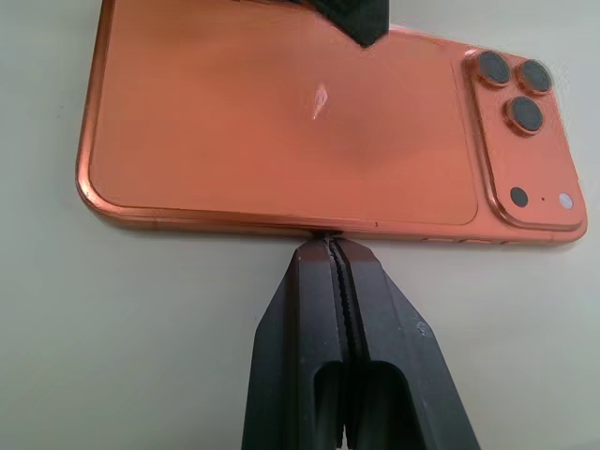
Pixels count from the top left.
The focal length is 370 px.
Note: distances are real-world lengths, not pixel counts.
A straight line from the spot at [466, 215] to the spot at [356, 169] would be 3.5 cm long.
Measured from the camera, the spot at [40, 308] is 8.2 cm away.
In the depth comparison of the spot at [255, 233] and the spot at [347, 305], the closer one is the spot at [347, 305].
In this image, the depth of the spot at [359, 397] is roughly 6.0 cm.
